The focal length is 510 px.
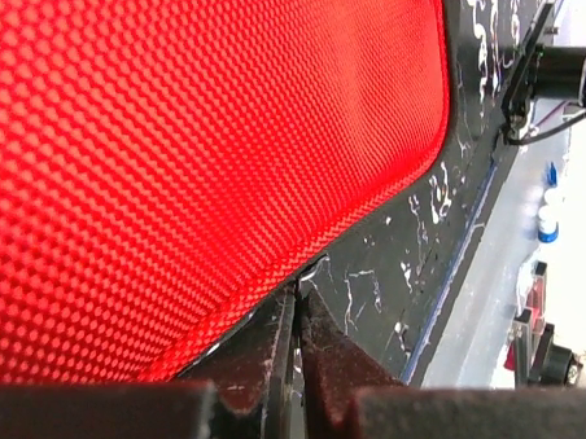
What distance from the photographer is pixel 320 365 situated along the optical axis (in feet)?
0.289

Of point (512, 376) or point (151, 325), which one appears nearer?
point (151, 325)

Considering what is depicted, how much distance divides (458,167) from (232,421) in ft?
1.531

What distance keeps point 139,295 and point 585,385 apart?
4.129ft

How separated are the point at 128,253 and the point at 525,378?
1.210 m

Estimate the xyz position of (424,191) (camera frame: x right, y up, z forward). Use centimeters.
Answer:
(10.8, 2.3, 41.4)

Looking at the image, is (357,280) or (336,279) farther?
(357,280)

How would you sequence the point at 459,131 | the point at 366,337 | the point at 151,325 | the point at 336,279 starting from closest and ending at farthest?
the point at 151,325 < the point at 336,279 < the point at 366,337 < the point at 459,131

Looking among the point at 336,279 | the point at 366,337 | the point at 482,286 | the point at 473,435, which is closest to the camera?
the point at 473,435

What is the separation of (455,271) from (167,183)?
46.5 centimetres

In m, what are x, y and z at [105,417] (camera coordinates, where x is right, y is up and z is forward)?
(-0.012, -0.013, 0.033)

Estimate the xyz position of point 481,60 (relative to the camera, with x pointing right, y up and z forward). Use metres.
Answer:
(0.176, 0.149, 0.474)

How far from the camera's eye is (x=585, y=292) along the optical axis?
2404 millimetres

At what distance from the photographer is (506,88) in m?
0.564

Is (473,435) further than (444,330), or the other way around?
(444,330)

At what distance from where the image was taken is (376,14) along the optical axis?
0.155 m

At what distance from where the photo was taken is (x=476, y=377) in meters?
0.750

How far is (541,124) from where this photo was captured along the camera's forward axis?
0.726 meters

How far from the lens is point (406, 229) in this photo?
397 millimetres

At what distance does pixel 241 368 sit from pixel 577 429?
0.063 m

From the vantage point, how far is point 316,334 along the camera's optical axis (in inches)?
4.17

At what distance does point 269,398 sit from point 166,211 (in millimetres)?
52

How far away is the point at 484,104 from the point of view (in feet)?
1.669
